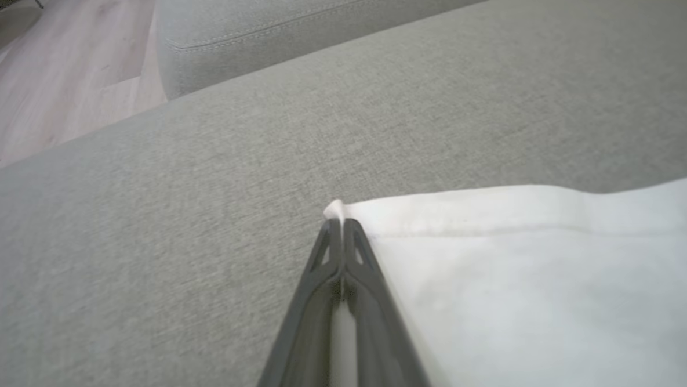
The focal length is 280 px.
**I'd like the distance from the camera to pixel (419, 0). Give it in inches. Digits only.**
13.4

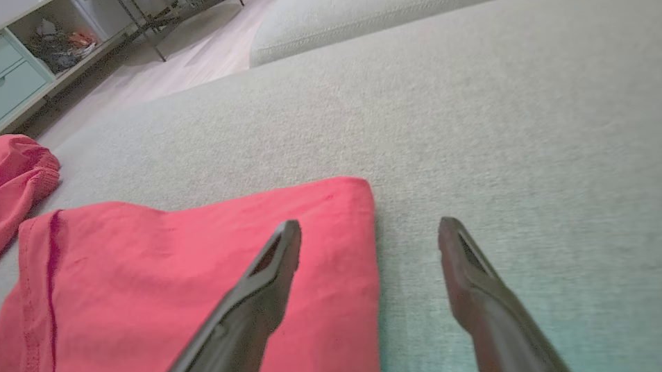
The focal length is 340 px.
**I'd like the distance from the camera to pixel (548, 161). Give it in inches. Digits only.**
6.4

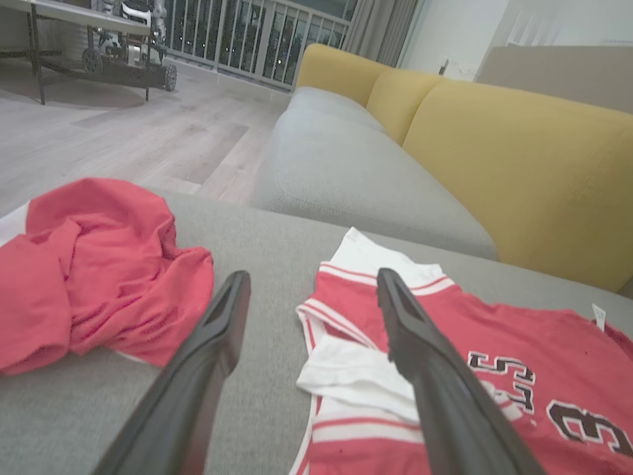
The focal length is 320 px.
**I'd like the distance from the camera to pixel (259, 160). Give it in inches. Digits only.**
72.4

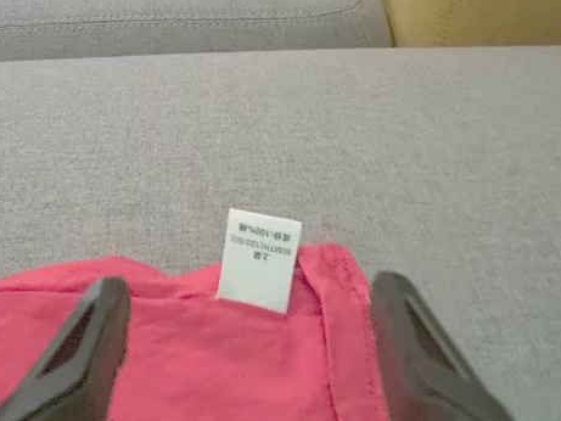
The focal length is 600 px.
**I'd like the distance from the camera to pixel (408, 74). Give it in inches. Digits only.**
14.7

